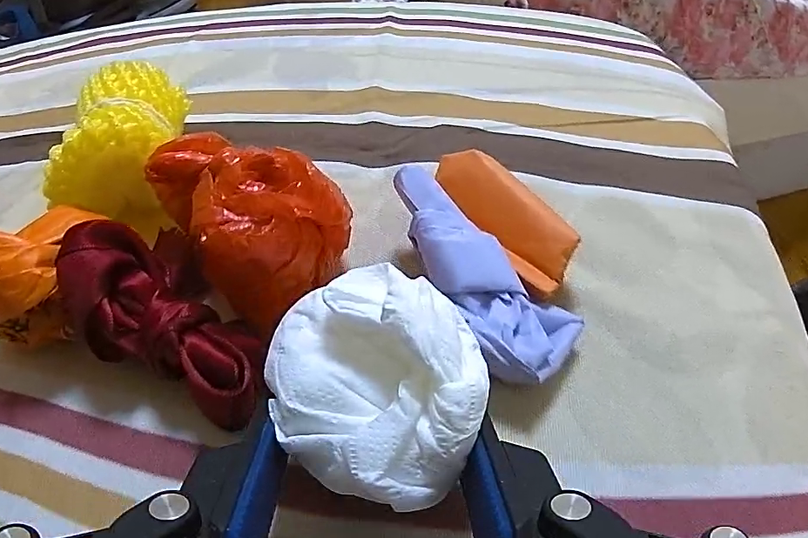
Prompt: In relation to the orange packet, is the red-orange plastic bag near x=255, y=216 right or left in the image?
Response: left

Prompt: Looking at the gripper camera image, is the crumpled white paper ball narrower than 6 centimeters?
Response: yes

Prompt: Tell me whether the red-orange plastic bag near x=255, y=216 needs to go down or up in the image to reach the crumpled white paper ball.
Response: down

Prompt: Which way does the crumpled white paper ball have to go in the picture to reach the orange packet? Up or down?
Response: up

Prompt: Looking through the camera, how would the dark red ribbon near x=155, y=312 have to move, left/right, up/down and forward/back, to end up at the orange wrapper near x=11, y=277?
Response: 4.5 centimeters left, 0.9 centimeters up, 0.6 centimeters back

